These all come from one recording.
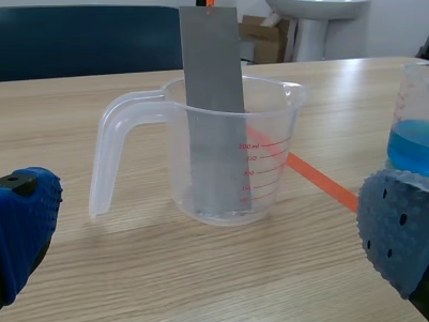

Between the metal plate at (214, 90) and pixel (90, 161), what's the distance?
0.135 metres
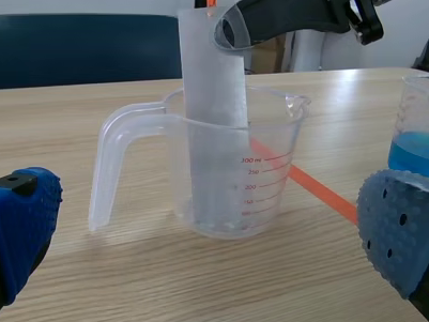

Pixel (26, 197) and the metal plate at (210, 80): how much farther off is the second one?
0.189 metres
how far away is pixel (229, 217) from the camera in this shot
0.276 metres
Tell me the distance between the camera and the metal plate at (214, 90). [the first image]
0.313 metres
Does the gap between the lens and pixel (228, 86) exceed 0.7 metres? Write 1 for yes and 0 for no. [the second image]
0
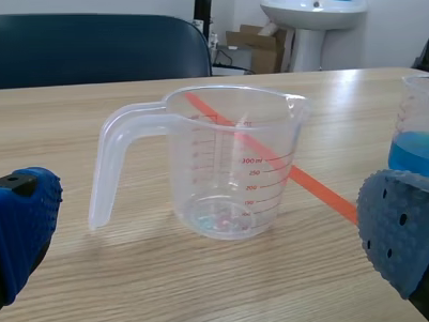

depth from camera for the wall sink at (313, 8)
2.361 metres
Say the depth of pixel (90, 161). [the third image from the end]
0.371 metres
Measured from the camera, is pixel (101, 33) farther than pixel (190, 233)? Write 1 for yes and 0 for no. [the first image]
1
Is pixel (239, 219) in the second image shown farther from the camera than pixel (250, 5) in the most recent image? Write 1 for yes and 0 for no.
0
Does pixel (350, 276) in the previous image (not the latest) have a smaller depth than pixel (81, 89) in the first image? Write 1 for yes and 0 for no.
1
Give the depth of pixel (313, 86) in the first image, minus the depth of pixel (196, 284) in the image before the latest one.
0.404 metres
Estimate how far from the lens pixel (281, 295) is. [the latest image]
0.245 metres
